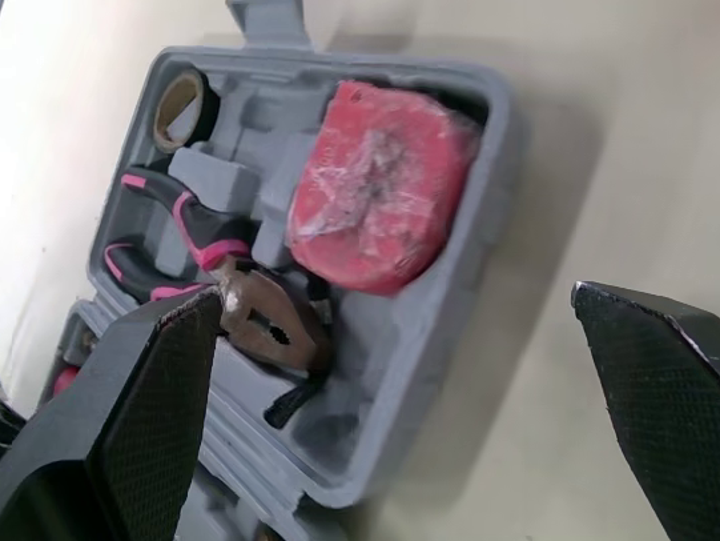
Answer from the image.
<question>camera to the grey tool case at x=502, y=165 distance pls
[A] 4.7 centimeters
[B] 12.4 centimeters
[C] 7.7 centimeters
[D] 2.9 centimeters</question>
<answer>B</answer>
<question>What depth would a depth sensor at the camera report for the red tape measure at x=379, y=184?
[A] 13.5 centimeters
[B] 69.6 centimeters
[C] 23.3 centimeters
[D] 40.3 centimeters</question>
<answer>A</answer>
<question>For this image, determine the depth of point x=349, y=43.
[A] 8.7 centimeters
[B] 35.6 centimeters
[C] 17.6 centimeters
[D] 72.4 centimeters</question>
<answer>C</answer>
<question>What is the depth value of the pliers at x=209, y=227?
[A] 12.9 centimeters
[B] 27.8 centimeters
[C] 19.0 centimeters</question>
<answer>C</answer>
